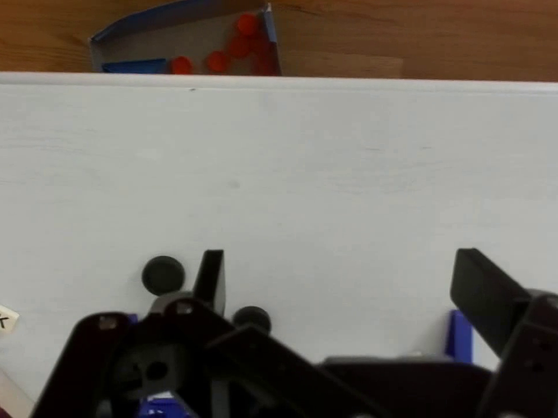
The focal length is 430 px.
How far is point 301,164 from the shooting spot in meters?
0.297

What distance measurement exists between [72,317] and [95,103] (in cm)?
17.1

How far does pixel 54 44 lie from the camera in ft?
2.777

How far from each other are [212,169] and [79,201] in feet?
0.321

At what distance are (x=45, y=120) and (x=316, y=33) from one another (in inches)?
25.92

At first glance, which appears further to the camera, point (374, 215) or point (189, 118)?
point (374, 215)

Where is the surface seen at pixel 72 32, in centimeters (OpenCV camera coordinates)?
(-41.3, -35.3, 83.8)

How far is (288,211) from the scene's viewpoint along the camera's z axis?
1.012ft

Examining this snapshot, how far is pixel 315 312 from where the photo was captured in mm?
340

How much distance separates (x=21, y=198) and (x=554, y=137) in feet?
1.215

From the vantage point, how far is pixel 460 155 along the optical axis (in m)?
0.299

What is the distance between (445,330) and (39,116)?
341mm

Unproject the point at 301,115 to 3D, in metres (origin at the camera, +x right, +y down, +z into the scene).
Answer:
(0.015, -0.062, 0.285)

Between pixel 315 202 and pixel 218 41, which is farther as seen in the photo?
pixel 218 41

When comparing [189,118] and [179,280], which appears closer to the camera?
[189,118]

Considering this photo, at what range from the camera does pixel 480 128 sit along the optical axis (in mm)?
293

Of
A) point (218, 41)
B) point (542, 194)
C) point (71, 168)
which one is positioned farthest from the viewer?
point (218, 41)

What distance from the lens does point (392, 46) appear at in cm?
84.1

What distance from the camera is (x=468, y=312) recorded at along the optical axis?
0.497ft

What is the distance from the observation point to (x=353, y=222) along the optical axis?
12.36 inches

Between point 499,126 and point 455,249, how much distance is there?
0.093 meters

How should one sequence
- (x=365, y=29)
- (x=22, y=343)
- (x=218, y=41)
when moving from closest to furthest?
(x=22, y=343) → (x=218, y=41) → (x=365, y=29)

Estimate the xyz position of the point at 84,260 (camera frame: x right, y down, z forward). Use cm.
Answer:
(-14.6, 3.9, 31.4)
